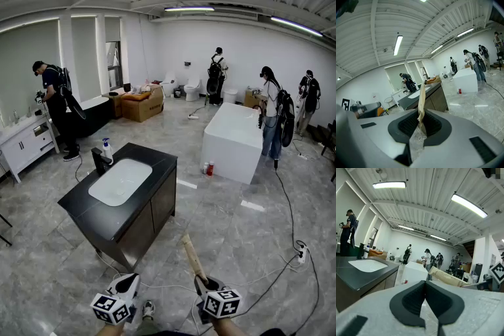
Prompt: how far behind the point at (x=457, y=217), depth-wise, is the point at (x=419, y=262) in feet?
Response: Approximately 8.0 feet

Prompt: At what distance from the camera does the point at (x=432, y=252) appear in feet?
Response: Approximately 16.7 feet

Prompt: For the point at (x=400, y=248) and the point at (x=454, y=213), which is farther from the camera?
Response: The point at (x=400, y=248)

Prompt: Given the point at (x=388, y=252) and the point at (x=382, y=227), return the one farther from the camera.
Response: The point at (x=388, y=252)

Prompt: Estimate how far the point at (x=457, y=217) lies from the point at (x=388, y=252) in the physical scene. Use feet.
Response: Approximately 17.9 feet

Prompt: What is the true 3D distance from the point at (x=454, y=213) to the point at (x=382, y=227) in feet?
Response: Approximately 15.6 feet

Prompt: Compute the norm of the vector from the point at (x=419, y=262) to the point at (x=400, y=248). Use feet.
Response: Approximately 6.6 feet

